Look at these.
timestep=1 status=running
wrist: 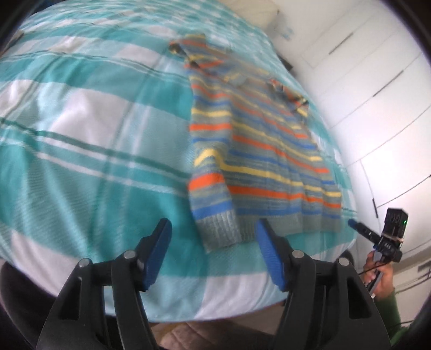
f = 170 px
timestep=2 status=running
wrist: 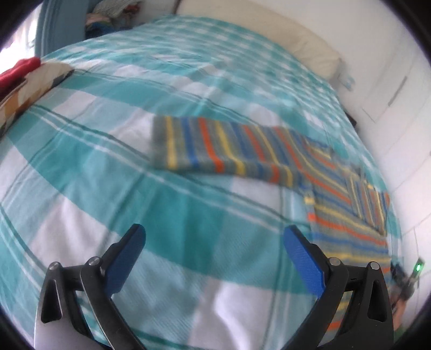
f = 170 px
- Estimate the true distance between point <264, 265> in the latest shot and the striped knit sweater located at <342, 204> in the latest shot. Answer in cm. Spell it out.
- twenty-one centimetres
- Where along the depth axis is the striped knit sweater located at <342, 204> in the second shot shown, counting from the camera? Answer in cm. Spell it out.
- twenty-four centimetres
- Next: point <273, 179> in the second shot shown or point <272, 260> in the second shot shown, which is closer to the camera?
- point <272, 260> in the second shot shown
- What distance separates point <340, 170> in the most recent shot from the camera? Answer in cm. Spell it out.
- thirty centimetres
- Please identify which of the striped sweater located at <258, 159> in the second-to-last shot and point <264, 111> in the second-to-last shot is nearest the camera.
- the striped sweater located at <258, 159> in the second-to-last shot
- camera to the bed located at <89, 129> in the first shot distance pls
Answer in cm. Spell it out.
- twelve centimetres
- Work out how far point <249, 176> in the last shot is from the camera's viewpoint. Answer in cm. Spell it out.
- twenty centimetres
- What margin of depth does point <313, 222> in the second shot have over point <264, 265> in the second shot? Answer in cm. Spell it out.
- five centimetres
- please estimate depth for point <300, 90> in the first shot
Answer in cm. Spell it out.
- fifty-eight centimetres
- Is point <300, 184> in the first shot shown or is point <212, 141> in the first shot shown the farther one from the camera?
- point <300, 184> in the first shot shown
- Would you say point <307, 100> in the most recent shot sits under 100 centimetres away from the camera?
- yes
